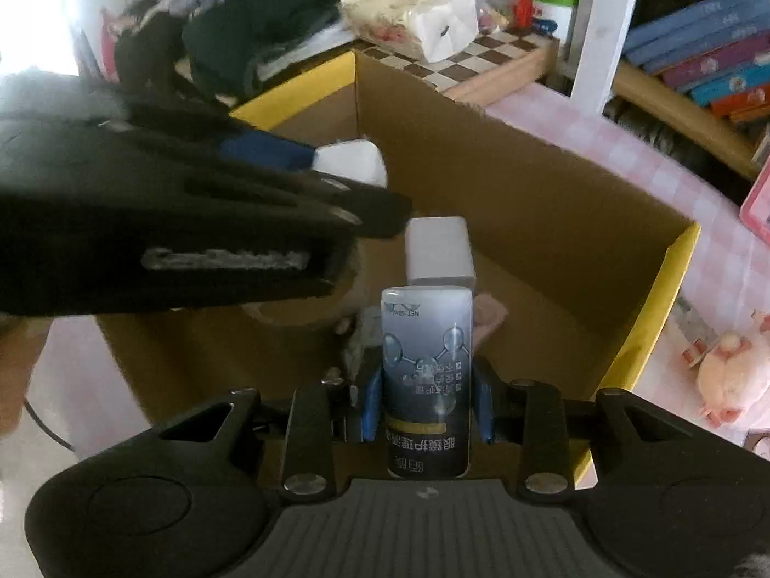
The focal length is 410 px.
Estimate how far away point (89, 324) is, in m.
0.250
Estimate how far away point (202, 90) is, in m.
0.424
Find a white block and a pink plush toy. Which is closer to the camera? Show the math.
White block: pixel (439, 251), depth ≈ 26.4 cm
Pink plush toy: pixel (768, 369), depth ≈ 17.9 cm
Depths: 17.9 < 26.4
Answer: pink plush toy
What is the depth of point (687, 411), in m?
0.227
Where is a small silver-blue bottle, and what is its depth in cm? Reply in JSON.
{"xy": [426, 374], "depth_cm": 11.3}
